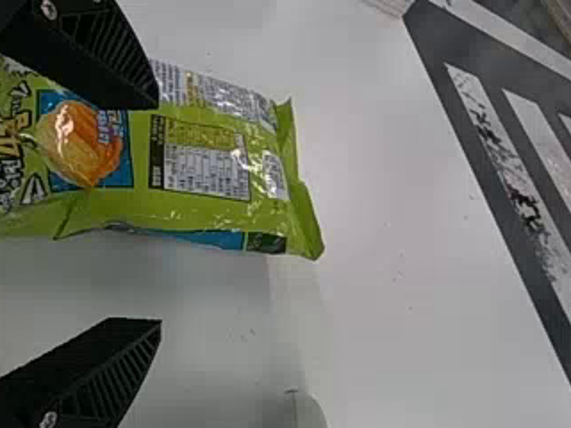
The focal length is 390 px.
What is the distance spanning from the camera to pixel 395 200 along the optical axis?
42.5 centimetres

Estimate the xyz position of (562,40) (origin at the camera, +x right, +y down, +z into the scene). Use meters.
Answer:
(4.085, -2.566, 5.451)

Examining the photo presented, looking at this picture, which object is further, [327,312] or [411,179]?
[411,179]

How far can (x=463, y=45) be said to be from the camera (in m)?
3.130

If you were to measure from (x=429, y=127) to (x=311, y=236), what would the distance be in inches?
13.61

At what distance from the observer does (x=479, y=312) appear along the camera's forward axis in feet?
1.319

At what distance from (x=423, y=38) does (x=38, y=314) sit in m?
3.108

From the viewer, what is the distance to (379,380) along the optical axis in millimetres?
307

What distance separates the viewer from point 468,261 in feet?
1.431

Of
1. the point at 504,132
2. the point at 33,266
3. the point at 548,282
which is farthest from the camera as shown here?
the point at 504,132

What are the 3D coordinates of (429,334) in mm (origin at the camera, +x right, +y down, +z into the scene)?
(134, 112, 354)

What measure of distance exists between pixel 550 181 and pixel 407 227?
287.6 centimetres

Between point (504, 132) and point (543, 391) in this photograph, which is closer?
point (543, 391)

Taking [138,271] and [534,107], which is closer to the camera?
[138,271]

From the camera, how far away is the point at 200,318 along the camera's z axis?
0.262m

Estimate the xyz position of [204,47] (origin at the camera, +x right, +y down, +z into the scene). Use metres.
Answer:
(-0.082, -0.171, 0.398)

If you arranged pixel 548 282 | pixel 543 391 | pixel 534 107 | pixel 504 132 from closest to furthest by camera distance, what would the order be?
pixel 543 391, pixel 548 282, pixel 504 132, pixel 534 107

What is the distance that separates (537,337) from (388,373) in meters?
0.237

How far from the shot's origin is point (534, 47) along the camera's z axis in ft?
14.310

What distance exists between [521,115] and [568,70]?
8.373 ft

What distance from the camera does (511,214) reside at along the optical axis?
215.5cm

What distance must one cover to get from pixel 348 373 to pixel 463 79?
9.756 ft

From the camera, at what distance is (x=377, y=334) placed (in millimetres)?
328
